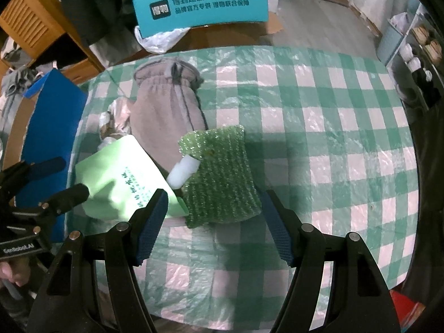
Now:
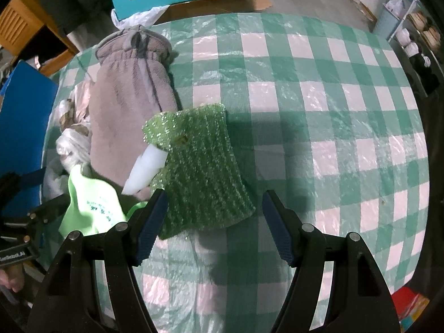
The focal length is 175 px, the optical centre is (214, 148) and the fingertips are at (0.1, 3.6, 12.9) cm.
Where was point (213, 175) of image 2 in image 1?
[233, 180]
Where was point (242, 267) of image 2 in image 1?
[253, 255]
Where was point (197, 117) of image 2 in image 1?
[222, 135]
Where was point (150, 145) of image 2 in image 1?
[185, 155]
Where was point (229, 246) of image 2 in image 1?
[242, 237]
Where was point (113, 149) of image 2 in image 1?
[153, 157]
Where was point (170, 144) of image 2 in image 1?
[201, 156]
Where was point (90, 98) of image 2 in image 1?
[130, 113]
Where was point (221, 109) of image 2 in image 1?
[240, 130]
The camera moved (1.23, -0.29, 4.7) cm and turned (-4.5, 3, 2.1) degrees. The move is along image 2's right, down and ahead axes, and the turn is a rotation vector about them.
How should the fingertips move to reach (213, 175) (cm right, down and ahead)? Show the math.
Match in image 1: (233, 180)
Lens distortion: small
Corrected for the turn = (233, 180) rotated by (4.5, -3, -2.1) degrees = (225, 165)
Parallax in x = 225 - 213 = 12 px
Pixels from centre = 225 - 214 = 11 px
Depth = (focal length · move right - pixels from centre · move ahead) / parallax = (175 · 1.23 - 11 · 4.7) / 12 = (215.25 - 51.7) / 12 = 163.55 / 12 = 13.6 cm
Right of the camera = (x - centre x) · depth / focal length = (213 - 214) · 13.6 / 175 = -0.1 cm
Down from the camera = (y - centre y) · depth / focal length = (175 - 148) · 13.6 / 175 = 2.1 cm
From the fingertips = (right, down, depth) - fingertips = (-0.1, 2.1, 13.6) - (0.1, 3.6, 12.9) = (-0.2, -1.5, 0.7) cm
Between the fingers? maybe
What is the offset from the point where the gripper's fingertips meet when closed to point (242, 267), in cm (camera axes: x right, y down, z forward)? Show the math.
Match in image 1: (253, 255)
Lens distortion: too large to triangulate
Depth by eye ≈ 13.5 cm
Right of the camera ≈ 2.7 cm
Down from the camera ≈ 11.2 cm
From the fingertips = (right, down, depth) - fingertips = (2.7, 11.2, 13.5) - (0.1, 3.6, 12.9) = (2.6, 7.6, 0.6) cm
Between the fingers? no
